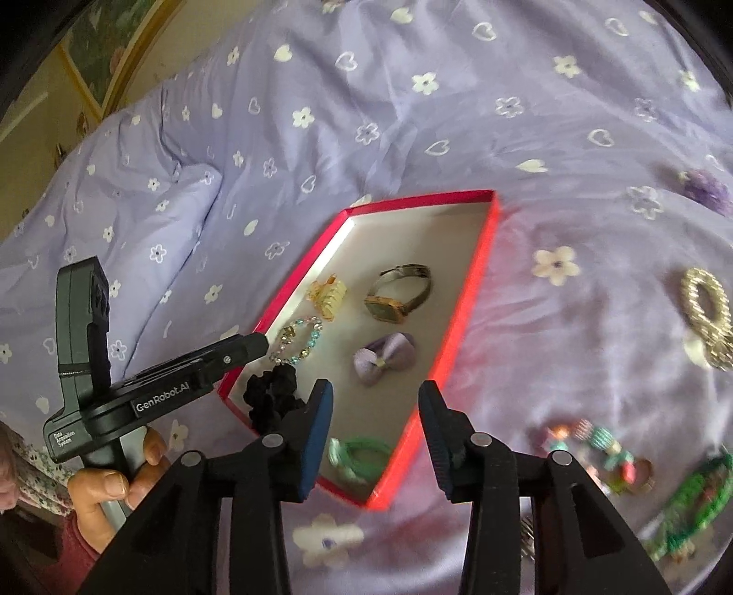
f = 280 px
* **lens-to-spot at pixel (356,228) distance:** 36 cm
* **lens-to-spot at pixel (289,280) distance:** 32 cm
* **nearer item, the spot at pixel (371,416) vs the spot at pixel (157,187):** the spot at pixel (371,416)
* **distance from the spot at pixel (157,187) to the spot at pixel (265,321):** 79 cm
